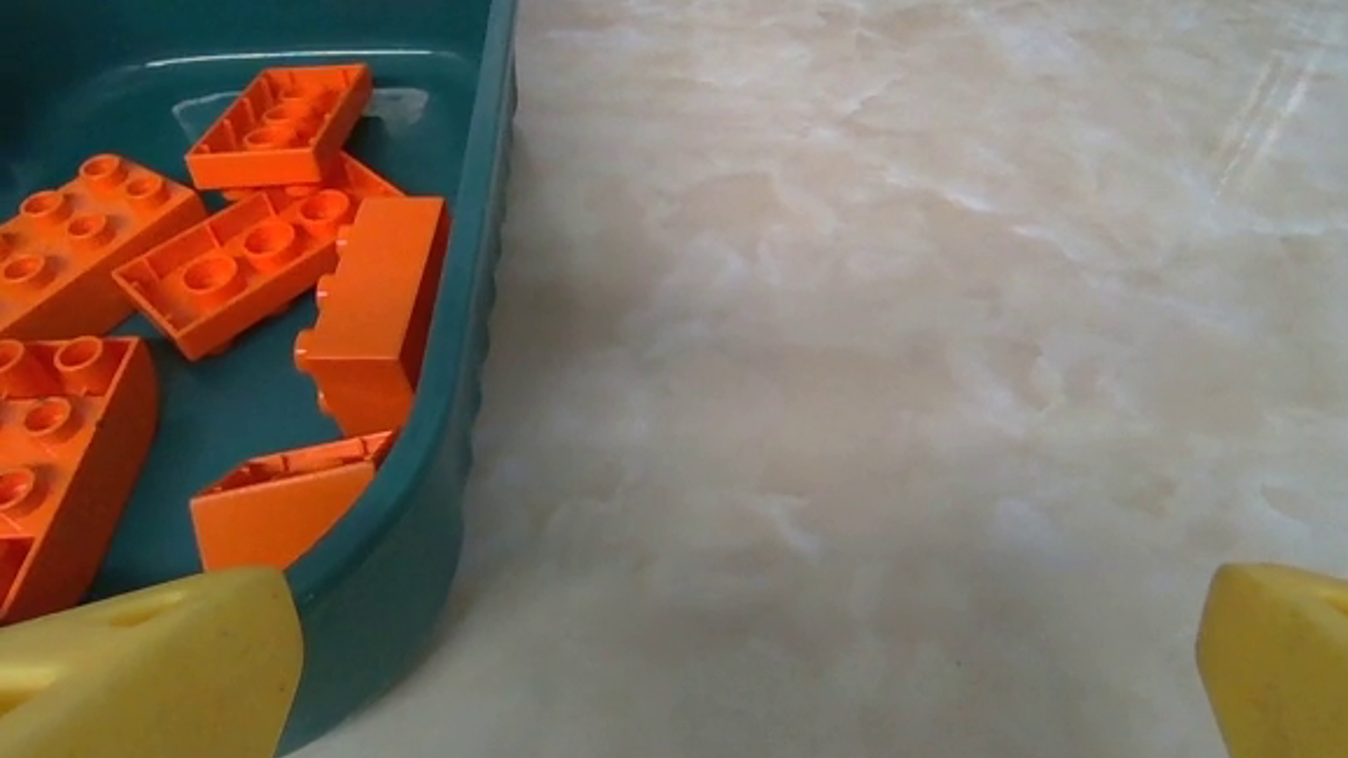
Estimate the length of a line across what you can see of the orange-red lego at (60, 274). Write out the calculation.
Actual span ≈ 5.4 cm
Opposite edges: (12, 337), (144, 168)
Span in pixels = sqrt((144 - 12)^2 + (337 - 168)^2) = 214 px
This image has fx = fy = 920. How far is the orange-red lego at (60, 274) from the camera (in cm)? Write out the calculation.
Depth = focal length * actual span / span in pixels = 920 * 5.4 / 214 = 23.2 cm
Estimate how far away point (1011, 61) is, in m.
0.327
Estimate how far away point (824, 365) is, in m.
0.229
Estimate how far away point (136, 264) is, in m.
0.221
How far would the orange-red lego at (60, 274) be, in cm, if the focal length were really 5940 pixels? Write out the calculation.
Depth = focal length * actual span / span in pixels = 5940 * 5.4 / 214 = 149.9 cm
